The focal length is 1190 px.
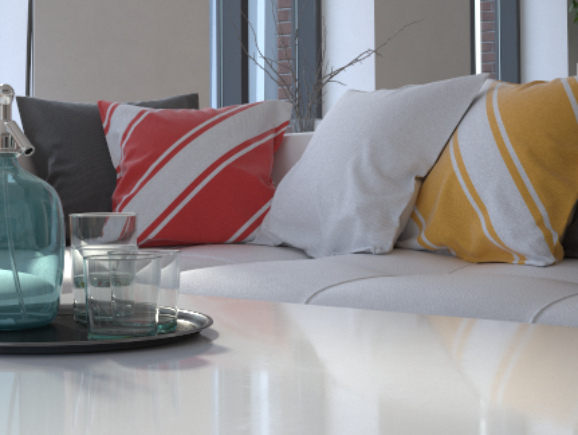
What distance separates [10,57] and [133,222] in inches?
132

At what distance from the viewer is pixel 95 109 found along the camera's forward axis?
10.6 feet

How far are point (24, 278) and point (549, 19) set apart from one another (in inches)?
287

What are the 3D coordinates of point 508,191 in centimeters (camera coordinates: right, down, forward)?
(44, -5, 241)

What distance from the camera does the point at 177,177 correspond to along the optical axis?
295 cm

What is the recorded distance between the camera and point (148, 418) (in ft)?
2.65

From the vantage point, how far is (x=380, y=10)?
6254 mm

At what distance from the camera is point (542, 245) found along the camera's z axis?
7.63 ft

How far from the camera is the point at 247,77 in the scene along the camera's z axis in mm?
5932

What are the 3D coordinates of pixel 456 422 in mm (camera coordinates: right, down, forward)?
(109, 134, 803)

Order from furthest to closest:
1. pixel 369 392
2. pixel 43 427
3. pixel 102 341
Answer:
pixel 102 341 → pixel 369 392 → pixel 43 427

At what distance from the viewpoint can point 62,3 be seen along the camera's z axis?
451 cm

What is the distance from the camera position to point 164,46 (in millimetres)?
4967

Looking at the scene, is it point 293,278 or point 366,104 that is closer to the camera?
point 293,278

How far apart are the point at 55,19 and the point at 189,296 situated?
309 cm

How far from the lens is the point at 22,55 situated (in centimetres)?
445

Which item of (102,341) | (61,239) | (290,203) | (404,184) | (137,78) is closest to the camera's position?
(102,341)

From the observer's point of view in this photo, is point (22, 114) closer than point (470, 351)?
No

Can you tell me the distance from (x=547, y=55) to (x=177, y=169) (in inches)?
221

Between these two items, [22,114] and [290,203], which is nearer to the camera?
[290,203]

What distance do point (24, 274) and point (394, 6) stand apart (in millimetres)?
5340

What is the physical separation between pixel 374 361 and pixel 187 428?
315 mm

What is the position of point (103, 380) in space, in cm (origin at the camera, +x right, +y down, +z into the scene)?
(-15, 13, 95)
